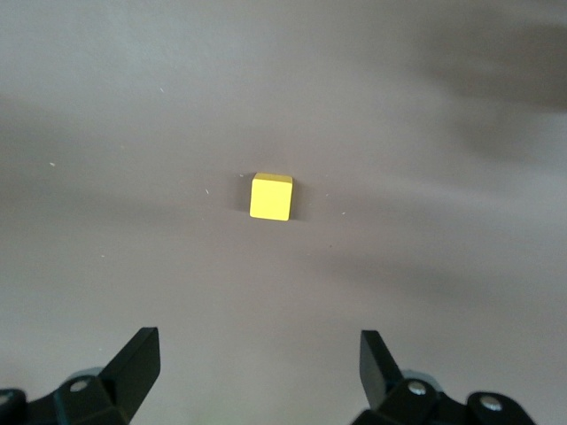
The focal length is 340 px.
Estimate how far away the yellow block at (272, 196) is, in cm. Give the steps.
Physical size ≈ 4.8 cm
Opposite edges: (252, 194), (290, 198)
Apparent size = √((290 - 252)² + (198 - 194)²) = 38 px
Distance = focal length · physical size / apparent size = 340 · 4.8 / 38 = 42.9 cm
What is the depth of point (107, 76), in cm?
43.6
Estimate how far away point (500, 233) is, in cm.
48.1
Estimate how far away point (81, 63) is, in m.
0.432
